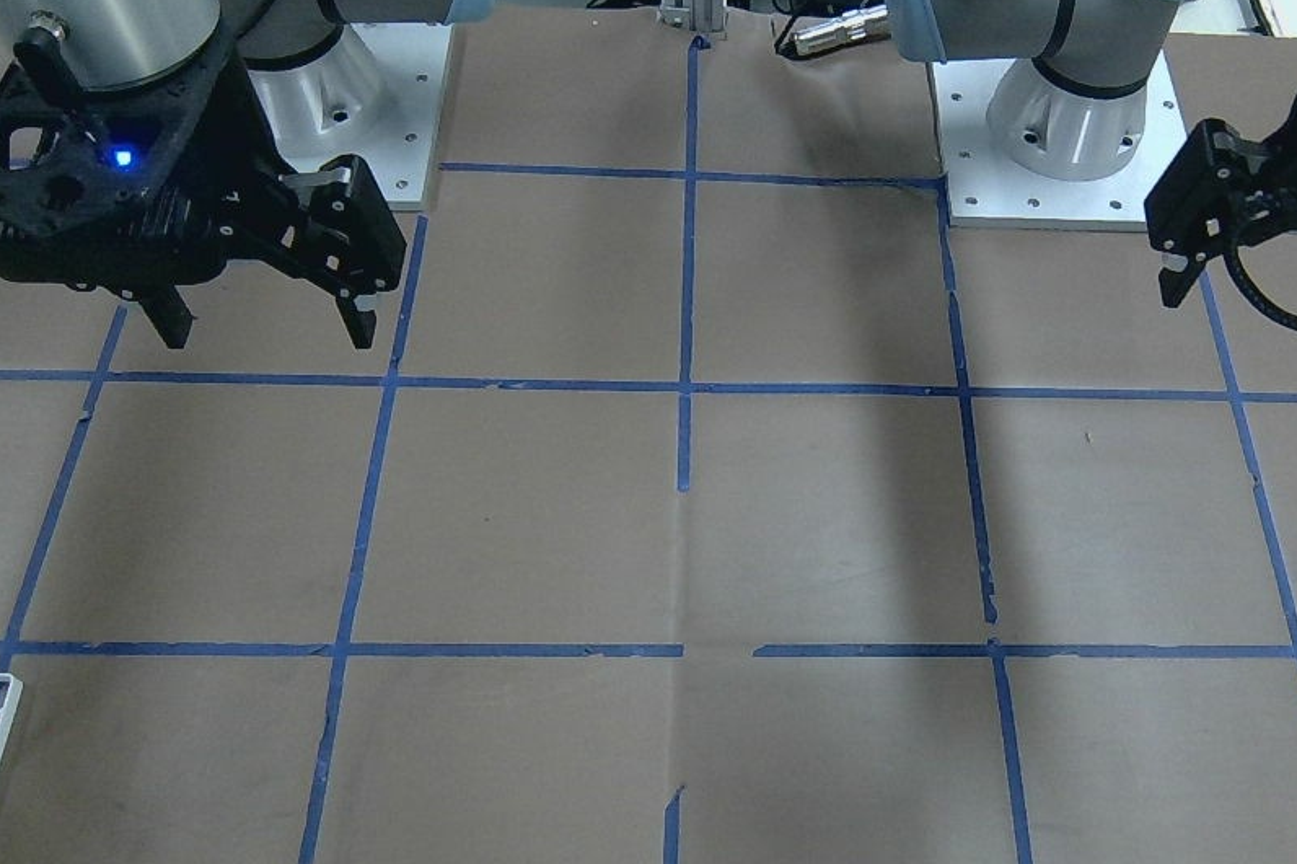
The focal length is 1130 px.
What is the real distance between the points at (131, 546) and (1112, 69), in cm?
90.2
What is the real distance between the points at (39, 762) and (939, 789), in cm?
63.2
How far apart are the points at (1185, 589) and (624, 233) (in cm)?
57.8
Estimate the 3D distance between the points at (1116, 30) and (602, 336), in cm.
51.0
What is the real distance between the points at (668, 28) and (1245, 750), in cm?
87.6
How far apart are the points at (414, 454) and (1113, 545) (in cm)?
57.2
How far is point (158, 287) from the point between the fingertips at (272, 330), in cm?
5.3
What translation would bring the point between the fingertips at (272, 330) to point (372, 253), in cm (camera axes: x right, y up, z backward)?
7.1, 2.6, 6.2
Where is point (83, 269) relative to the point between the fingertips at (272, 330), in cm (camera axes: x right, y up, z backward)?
0.3, 0.0, 16.2
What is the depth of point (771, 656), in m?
0.86
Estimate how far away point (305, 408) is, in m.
0.94
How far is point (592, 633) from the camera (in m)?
0.86
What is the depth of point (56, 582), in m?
0.86
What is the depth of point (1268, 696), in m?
0.86
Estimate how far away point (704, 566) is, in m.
0.89
